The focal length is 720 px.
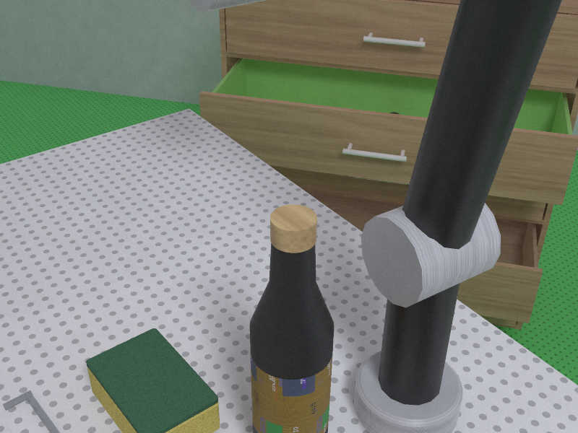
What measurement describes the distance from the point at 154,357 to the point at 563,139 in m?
0.997

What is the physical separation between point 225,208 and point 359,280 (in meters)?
0.204

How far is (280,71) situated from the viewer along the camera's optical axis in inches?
68.19

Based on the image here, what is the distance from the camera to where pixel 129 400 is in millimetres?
581

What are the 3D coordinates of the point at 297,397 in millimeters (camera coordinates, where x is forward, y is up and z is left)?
(511, -129, -6)

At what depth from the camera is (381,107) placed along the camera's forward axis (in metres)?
1.719

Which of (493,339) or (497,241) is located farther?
(493,339)

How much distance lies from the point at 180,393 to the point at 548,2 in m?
0.401

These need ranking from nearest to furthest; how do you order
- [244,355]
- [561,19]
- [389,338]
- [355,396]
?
[389,338] < [355,396] < [244,355] < [561,19]

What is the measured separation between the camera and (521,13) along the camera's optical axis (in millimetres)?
374

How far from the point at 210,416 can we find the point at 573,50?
1166 mm

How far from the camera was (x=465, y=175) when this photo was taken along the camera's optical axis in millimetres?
447

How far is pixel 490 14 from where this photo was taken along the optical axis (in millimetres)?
380

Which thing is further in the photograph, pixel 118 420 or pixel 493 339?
pixel 493 339

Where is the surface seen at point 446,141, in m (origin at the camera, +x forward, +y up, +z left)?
(0.439, 0.045, -0.096)

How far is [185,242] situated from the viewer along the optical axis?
824 millimetres

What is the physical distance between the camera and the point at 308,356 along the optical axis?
1.607 feet
